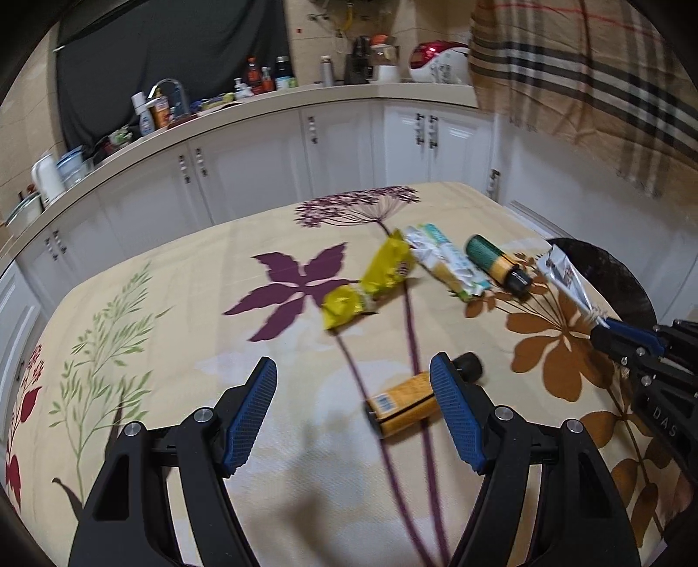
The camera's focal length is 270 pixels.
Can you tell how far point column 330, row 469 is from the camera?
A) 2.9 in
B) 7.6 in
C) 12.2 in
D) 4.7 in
D) 4.7 in
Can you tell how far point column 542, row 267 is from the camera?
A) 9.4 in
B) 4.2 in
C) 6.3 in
C) 6.3 in
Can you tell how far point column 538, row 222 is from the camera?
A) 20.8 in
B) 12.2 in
A) 20.8 in
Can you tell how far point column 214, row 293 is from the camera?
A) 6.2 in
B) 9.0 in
B) 9.0 in
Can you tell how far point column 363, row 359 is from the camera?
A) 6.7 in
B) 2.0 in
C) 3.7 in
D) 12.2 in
A) 6.7 in
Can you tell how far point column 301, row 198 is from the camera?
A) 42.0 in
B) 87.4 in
A) 42.0 in
